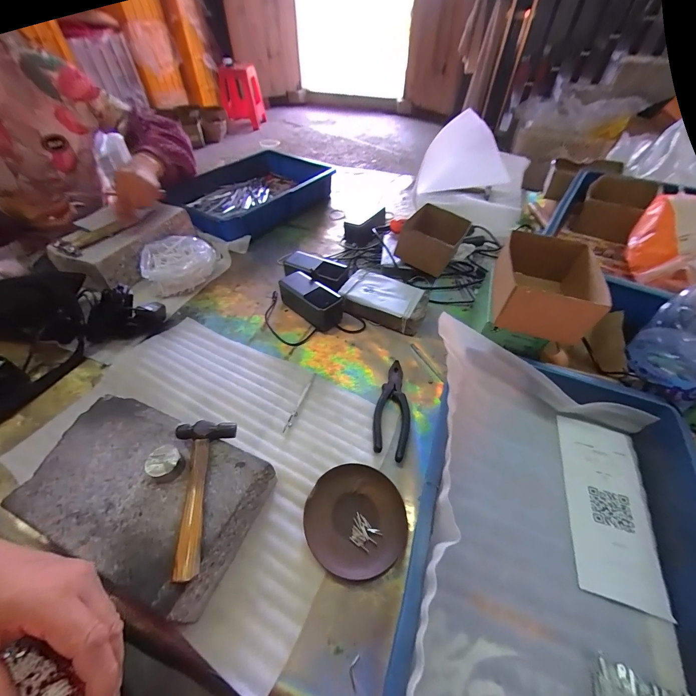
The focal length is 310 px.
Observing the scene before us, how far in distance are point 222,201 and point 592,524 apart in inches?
41.74

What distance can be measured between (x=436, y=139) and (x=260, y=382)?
679mm

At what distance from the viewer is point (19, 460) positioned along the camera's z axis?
0.415 m

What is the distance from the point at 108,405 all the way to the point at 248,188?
2.648 feet

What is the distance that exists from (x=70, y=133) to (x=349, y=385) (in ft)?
3.006

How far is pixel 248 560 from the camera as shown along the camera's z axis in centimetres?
34.3

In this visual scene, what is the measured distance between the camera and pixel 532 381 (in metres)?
0.439

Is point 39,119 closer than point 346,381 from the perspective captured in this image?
No

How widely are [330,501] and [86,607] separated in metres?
0.227

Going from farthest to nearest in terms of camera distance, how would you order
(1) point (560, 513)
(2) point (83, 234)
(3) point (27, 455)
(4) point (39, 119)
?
(4) point (39, 119), (2) point (83, 234), (3) point (27, 455), (1) point (560, 513)

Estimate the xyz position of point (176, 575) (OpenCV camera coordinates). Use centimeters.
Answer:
(-15.3, 20.2, 27.7)

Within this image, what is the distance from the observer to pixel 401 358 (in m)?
0.534

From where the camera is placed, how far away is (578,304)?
375 millimetres

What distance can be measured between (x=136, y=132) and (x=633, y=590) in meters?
1.199

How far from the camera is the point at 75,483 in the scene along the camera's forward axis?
1.121ft

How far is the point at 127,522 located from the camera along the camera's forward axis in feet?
1.041

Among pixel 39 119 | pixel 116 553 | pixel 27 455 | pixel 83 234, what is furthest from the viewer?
pixel 39 119

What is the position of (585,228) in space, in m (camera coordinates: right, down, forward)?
(0.534, -0.270, 0.701)

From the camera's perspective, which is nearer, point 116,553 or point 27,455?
point 116,553

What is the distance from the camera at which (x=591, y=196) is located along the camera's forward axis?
66.2 cm

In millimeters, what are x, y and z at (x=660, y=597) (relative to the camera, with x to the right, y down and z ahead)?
(321, 256, 321)

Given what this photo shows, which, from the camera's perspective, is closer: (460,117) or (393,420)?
(393,420)

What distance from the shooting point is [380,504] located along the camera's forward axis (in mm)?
377
